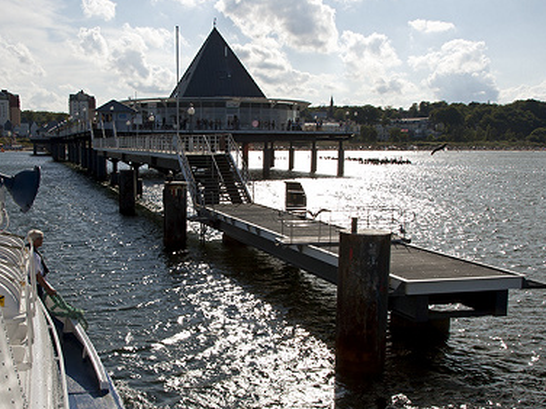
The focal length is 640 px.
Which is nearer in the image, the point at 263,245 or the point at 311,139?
the point at 263,245

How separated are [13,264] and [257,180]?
57850 millimetres

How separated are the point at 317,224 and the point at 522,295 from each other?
566cm

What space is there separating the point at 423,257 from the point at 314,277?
482 cm

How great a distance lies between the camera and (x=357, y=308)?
418 inches

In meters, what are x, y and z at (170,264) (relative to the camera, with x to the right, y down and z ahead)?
(-3.29, 1.93, 20.31)

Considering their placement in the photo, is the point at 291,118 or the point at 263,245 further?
the point at 291,118

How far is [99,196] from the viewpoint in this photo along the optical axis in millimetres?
43237

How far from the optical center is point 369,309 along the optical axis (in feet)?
34.6

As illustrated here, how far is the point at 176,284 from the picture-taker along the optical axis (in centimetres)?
1754

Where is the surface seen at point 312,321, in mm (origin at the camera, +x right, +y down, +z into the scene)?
(873, 2592, 14172)

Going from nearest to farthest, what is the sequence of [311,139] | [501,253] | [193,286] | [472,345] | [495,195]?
1. [472,345]
2. [193,286]
3. [501,253]
4. [495,195]
5. [311,139]

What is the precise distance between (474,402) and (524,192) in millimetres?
47562

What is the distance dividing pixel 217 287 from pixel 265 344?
490 cm

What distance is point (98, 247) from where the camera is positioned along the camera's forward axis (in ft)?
76.0

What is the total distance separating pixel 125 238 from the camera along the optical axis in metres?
25.3

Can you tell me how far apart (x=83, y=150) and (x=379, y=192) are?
33773mm

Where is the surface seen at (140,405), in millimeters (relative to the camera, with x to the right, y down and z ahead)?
(-2054, 3109, 9653)

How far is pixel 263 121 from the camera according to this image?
212 ft

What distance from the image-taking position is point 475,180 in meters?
72.2

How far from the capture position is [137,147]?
132ft

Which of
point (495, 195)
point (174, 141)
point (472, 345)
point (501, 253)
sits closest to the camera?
point (472, 345)
